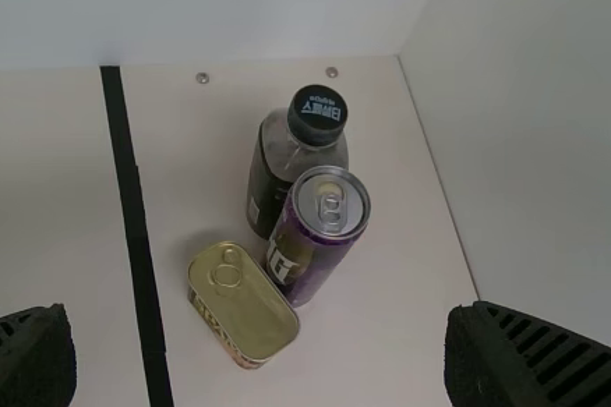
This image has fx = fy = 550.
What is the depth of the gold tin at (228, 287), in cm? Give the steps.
Physical span ≈ 10.2 cm
Endpoints: (201, 251), (277, 352)
Span in pixels = √((277 − 201)² + (352 − 251)²) = 126 px
Depth = focal length × physical span ÷ span in pixels = 550 × 10.2 ÷ 126 = 44.5 cm
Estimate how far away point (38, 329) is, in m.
0.10
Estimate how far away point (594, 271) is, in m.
0.41
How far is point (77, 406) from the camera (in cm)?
42.8
